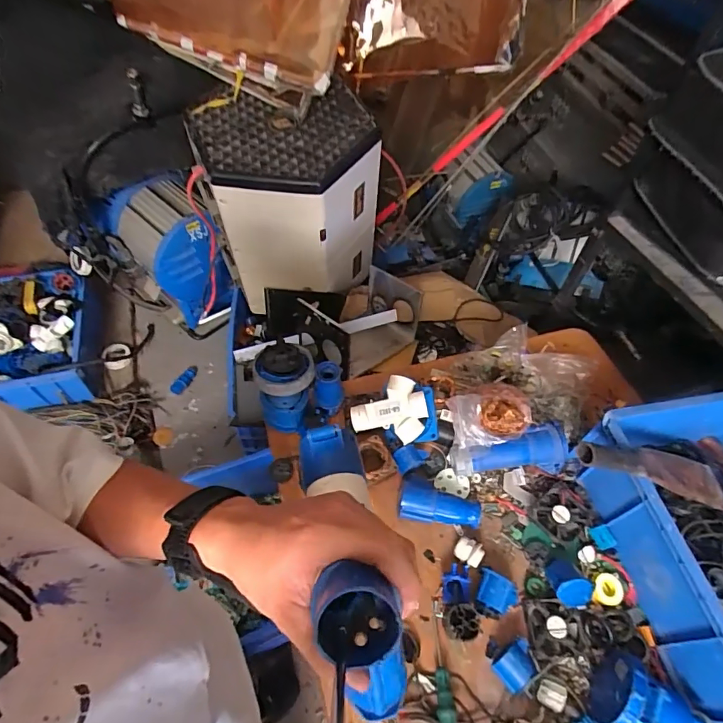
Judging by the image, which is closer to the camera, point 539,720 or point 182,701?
point 182,701

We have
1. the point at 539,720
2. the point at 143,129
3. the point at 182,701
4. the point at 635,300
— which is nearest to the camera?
the point at 182,701

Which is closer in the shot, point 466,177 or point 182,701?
point 182,701

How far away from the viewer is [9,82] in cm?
126.5

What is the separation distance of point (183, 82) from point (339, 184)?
0.580 meters

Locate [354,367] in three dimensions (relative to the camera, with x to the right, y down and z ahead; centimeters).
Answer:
(-2.1, 1.8, 134.1)

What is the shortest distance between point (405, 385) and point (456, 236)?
1512 millimetres

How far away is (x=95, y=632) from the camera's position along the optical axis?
32.6 cm

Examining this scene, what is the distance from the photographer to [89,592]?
1.134 feet

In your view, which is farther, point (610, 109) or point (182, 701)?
point (610, 109)

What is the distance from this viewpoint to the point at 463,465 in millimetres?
815

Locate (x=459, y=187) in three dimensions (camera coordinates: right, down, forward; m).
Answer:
(0.436, -0.770, 2.006)

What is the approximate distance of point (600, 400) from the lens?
101.1 cm

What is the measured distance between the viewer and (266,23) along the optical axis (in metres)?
1.135

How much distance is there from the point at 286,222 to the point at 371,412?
584 millimetres

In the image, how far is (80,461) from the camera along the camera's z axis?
0.362 m

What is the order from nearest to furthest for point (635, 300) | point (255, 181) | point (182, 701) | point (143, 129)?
point (182, 701)
point (255, 181)
point (143, 129)
point (635, 300)

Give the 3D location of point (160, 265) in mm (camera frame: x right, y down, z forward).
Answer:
(-720, -344, 1625)

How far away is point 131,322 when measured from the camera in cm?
193.4

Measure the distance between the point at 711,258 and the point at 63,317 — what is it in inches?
75.64

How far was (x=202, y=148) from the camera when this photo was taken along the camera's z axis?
1102mm

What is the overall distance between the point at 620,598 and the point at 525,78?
1354 millimetres

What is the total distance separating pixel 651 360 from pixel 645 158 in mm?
1107
